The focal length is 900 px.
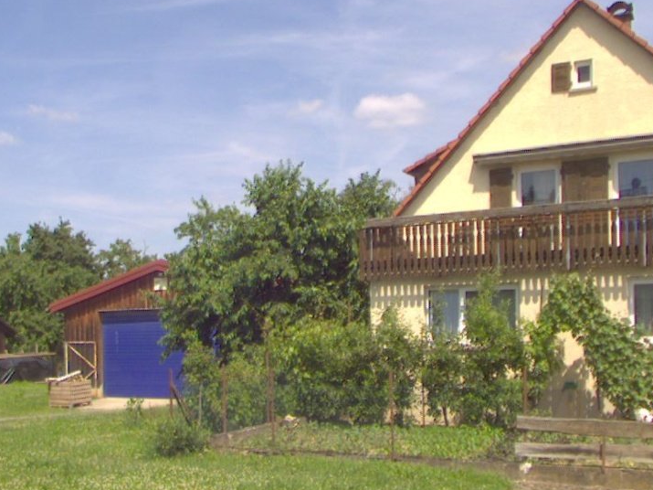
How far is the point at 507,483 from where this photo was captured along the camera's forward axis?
1209 cm

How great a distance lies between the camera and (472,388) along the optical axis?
18663 mm

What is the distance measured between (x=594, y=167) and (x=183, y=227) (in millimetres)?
45604

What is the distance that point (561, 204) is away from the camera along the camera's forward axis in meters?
21.8

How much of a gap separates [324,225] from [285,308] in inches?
113

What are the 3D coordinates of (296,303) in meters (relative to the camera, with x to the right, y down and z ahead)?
(-0.84, 1.52, 24.43)

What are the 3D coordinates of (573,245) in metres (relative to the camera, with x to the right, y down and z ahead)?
(4.98, 0.06, 19.39)

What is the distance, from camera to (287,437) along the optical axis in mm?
17735

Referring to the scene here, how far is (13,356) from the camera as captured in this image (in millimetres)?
44008

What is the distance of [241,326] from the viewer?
25261 millimetres

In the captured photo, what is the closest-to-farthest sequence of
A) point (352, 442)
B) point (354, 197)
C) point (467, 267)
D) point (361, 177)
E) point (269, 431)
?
point (352, 442), point (269, 431), point (467, 267), point (354, 197), point (361, 177)

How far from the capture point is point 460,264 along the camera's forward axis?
20.4 meters

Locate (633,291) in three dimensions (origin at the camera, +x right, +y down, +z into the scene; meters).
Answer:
(6.15, 0.95, 19.30)

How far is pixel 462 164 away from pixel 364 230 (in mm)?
3940

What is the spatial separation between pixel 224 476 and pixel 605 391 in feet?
30.4

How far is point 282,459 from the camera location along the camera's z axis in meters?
13.3

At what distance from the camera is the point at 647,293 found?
1942cm

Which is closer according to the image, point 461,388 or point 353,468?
point 353,468

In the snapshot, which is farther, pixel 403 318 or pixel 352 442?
pixel 403 318

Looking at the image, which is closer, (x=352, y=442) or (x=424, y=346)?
(x=352, y=442)

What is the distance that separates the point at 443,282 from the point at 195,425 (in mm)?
8090

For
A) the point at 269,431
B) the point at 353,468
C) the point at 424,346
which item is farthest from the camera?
the point at 424,346

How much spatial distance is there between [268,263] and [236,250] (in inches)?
123
